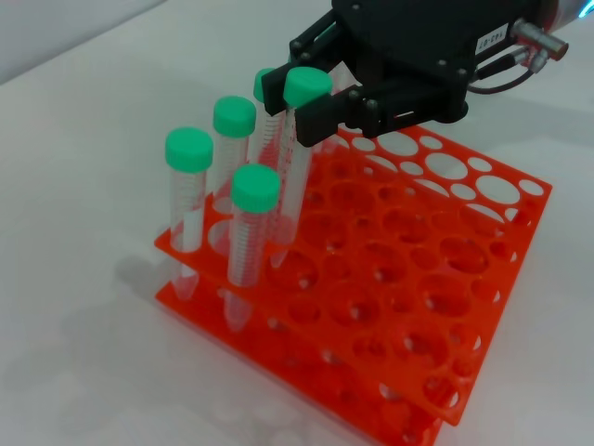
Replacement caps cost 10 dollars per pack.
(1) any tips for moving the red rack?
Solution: Keep it level, lift it slowly
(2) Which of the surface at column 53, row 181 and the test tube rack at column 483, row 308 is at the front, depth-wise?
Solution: test tube rack at column 483, row 308
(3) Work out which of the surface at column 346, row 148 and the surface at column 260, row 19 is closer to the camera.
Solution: surface at column 346, row 148
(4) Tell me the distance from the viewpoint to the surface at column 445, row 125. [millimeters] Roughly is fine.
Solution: 496
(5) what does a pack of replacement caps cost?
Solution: 10 dollars
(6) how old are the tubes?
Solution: Can't tell from the photo
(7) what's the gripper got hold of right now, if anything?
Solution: It has a clear tube with a green cap between its black fingers.
